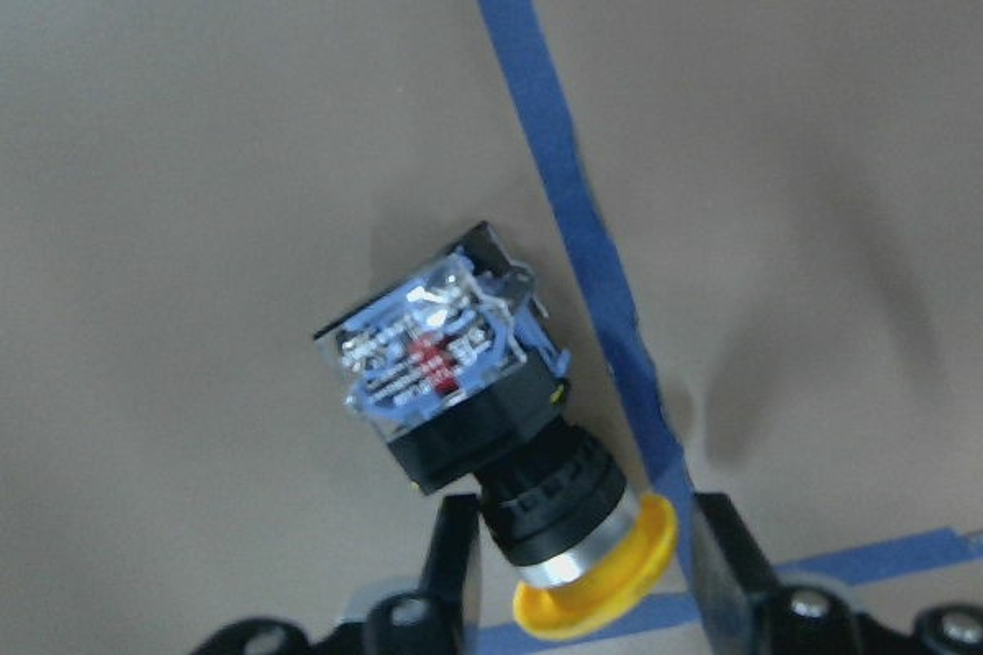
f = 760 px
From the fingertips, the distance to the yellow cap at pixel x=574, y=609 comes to 2.0 cm.
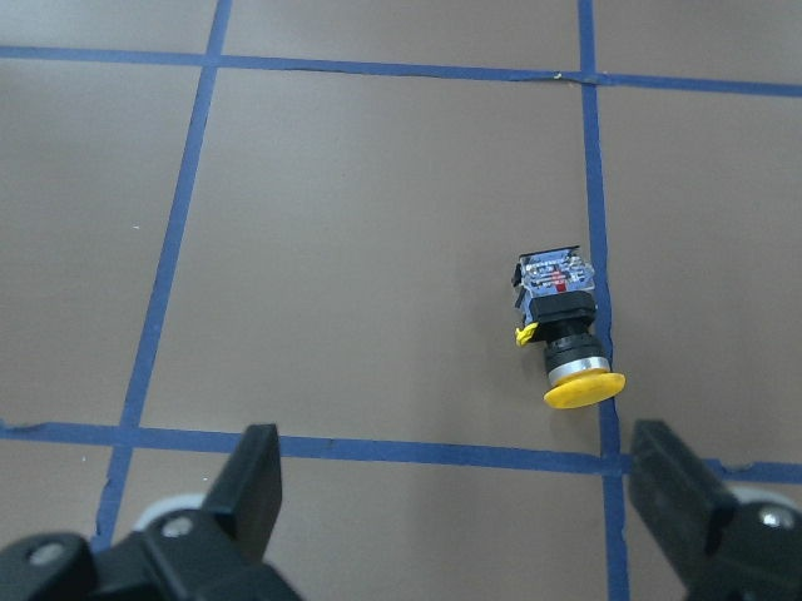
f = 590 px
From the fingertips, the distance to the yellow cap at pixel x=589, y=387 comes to 13.0 cm.
